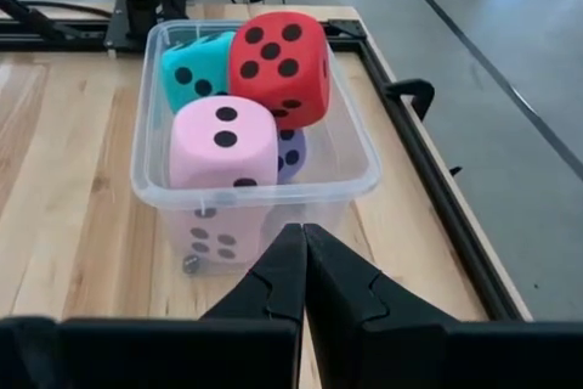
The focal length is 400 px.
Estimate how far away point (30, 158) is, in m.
0.48
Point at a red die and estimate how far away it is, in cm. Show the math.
Location: (281, 61)
Edges: (279, 11), (279, 128)
Apparent size = 128 - 11 = 117 px
Physical size ~ 9.8 cm
Depth = focal length * physical size / apparent size = 400 * 9.8 / 117 = 33.5 cm
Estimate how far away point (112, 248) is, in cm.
40.5
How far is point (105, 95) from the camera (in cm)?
57.0
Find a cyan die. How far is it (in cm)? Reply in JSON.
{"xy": [194, 71], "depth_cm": 37.6}
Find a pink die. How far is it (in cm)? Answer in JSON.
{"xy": [225, 144], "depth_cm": 28.5}
